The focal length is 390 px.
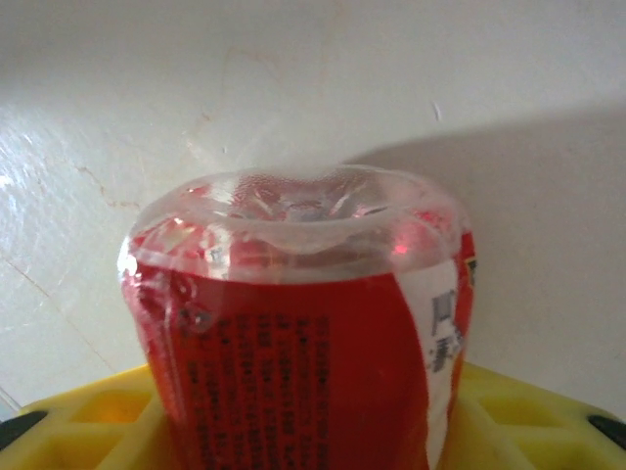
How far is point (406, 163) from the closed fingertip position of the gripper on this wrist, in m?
0.06

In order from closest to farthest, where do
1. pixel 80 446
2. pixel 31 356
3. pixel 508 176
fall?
pixel 80 446 → pixel 508 176 → pixel 31 356

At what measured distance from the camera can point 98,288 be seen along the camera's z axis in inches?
5.04

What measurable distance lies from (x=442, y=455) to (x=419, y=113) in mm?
73

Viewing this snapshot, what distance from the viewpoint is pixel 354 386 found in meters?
0.06

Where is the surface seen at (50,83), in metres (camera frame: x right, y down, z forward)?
(-0.075, -0.043, 0.109)

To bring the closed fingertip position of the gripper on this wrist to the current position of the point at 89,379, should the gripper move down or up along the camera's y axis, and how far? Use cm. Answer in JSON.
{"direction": "down", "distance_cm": 2.1}

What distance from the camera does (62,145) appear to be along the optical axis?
114mm

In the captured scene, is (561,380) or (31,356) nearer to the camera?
(561,380)

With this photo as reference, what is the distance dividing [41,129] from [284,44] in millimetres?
79

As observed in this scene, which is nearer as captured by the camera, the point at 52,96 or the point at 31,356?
the point at 52,96

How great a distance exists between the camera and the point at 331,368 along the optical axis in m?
0.06

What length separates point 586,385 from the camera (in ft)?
0.34

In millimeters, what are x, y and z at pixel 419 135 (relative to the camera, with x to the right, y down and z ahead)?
(26, -24, 93)

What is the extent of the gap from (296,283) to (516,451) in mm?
40

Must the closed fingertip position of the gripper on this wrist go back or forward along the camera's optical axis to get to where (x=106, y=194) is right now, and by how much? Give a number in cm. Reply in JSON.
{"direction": "forward", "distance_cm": 2.2}

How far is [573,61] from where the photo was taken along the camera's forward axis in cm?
8.2

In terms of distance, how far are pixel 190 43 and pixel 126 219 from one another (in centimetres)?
5.5

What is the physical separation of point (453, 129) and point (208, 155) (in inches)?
2.50

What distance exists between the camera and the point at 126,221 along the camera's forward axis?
118 millimetres

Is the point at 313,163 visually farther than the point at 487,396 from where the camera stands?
Yes

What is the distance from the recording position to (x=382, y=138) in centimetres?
9.5

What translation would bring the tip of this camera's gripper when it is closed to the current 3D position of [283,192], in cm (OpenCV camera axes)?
(-0.8, -4.4, 0.4)

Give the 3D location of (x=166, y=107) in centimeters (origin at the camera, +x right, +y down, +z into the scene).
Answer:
(-3.9, -3.5, 10.4)

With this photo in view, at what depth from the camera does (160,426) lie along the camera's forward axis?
0.201 feet

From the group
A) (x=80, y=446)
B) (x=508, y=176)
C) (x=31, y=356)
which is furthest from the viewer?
(x=31, y=356)

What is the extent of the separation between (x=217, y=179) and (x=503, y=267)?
0.261ft
